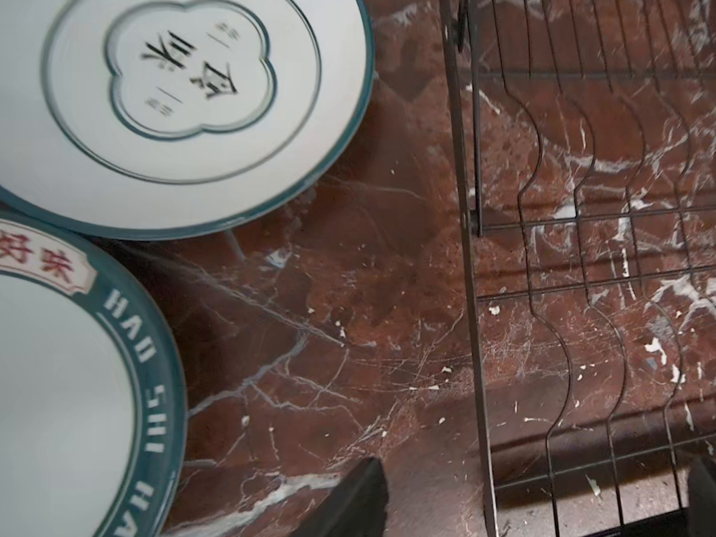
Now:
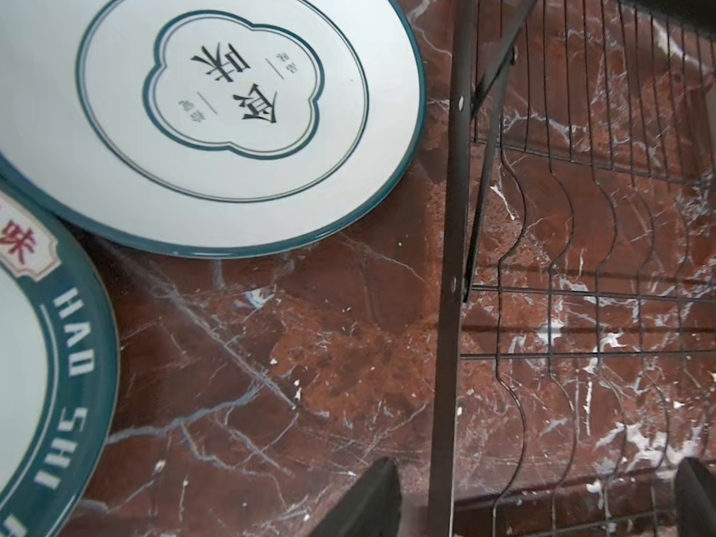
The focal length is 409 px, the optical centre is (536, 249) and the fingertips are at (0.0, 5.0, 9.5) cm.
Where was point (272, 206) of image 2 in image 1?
[258, 171]
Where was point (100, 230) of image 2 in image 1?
[115, 234]
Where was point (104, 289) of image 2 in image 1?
[141, 286]
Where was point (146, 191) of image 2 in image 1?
[144, 191]
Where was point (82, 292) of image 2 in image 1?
[123, 292]
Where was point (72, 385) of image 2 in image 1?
[145, 369]
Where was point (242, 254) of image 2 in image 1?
[243, 218]
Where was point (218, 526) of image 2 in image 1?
[311, 457]
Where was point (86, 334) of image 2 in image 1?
[139, 325]
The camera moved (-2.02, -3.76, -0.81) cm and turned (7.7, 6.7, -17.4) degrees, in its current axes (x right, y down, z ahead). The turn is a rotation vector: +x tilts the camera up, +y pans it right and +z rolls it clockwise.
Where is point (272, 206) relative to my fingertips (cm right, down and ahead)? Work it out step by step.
Match in image 1: (258, 171)
Lens distortion: small
Corrected for the turn = (258, 171) rotated by (-7.7, -6.7, 17.4) degrees = (224, 131)
Disparity in y = 131 − 206 = -75 px
Pixels from centre = 131 − 249 = -118 px
Depth = (focal length × move down − pixels from centre × move ahead) / disparity = (409 × (-3.76) − (-118) × (-0.81)) / (-75) = (-1537.84 − 95.58) / (-75) = -1633.42 / (-75) = 21.8 cm
Right of the camera = (x − centre x) × depth / focal length = (272 − 536) × 21.8 / 409 = -14.1 cm
Down from the camera = (y − centre y) × depth / focal length = (206 − 249) × 21.8 / 409 = -2.3 cm
Offset = (right, down, depth) − fingertips = (-14.1, -2.3, 21.8) − (0.0, 5.0, 9.5) = (-14.1, -7.3, 12.3) cm
Is that point where the fingertips would close? no
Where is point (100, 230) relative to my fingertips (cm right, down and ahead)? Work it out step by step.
Match in image 1: (115, 234)
Lens distortion: small
Corrected for the turn = (115, 234) rotated by (-7.7, -6.7, 17.4) degrees = (32, 141)
Disparity in y = 141 − 230 = -89 px
Pixels from centre = 141 − 249 = -108 px
Depth = (focal length × move down − pixels from centre × move ahead) / disparity = (409 × (-3.76) − (-108) × (-0.81)) / (-89) = (-1537.84 − 87.48) / (-89) = -1625.32 / (-89) = 18.3 cm
Right of the camera = (x − centre x) × depth / focal length = (100 − 536) × 18.3 / 409 = -19.5 cm
Down from the camera = (y − centre y) × depth / focal length = (230 − 249) × 18.3 / 409 = -0.9 cm
Offset = (right, down, depth) − fingertips = (-19.5, -0.9, 18.3) − (0.0, 5.0, 9.5) = (-19.5, -5.9, 8.8) cm
Is that point where the fingertips would close? no
